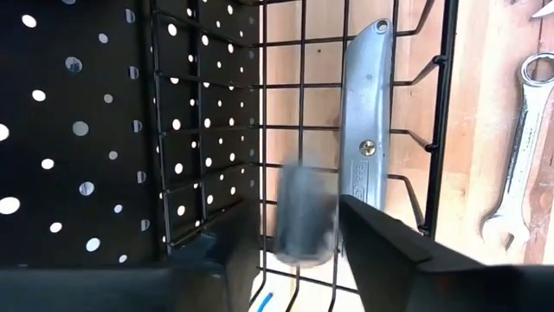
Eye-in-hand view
Q: Is the grey utility knife seen at column 363, row 130 located at the right of the gripper, in this picture?
A: Yes
Q: wrist view, fingers at the grey utility knife seen at column 363, row 130, up or down?
A: Up
Q: How far past the fingertips, in the pointing direction, is the grey utility knife seen at column 363, row 130?
A: 66 mm
